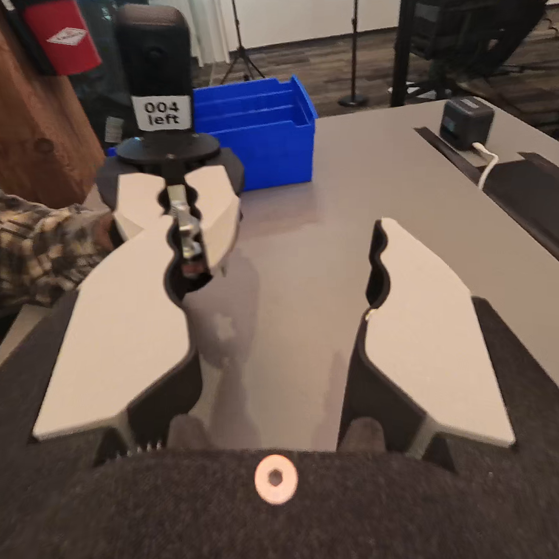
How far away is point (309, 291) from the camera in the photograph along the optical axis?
1.191ft

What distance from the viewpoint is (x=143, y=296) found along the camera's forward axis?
0.087m

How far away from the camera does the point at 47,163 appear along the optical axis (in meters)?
0.693

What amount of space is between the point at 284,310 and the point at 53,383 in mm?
286

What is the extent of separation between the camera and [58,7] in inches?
21.70

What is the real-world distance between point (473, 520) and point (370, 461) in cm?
1.4

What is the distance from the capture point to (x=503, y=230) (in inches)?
15.47

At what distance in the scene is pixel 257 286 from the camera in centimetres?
37.5

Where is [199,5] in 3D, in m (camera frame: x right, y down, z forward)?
(-0.949, -3.267, 3.712)

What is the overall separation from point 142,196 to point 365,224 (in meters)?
0.302

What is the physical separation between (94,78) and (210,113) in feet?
6.255

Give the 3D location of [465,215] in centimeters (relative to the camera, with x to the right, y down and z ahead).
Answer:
(23.2, -8.2, 41.8)

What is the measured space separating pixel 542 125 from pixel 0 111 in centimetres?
264.0

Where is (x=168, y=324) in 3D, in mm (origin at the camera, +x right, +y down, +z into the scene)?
(-25, 10, 80)

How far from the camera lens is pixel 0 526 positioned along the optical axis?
0.168 feet

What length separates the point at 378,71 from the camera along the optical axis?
3110 millimetres

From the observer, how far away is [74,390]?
2.64 inches
